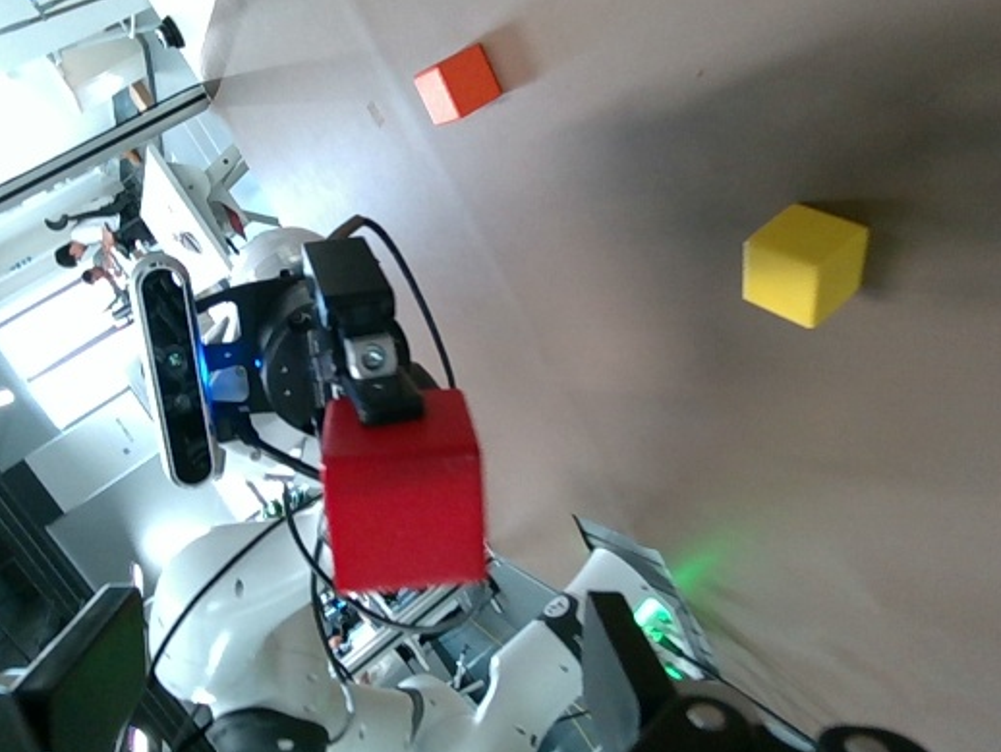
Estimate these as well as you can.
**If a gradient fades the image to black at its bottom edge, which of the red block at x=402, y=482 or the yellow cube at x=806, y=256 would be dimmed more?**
The red block.

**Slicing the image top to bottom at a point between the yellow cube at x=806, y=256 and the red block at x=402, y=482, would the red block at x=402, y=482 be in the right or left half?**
Left.

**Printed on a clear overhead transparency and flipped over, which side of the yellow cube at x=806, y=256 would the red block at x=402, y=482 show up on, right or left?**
Right.

